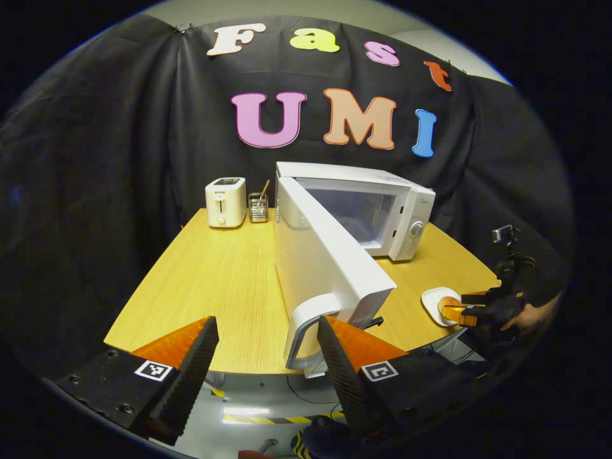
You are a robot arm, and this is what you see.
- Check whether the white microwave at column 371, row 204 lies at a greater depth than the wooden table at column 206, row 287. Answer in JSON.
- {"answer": true}
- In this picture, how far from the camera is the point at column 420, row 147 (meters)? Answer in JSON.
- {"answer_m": 0.811}
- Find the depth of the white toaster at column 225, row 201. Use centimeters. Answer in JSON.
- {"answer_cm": 58.7}
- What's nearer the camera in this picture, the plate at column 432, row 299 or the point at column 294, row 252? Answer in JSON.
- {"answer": "point at column 294, row 252"}
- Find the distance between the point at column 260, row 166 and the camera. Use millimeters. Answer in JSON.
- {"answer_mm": 793}
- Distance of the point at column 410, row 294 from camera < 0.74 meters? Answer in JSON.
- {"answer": true}
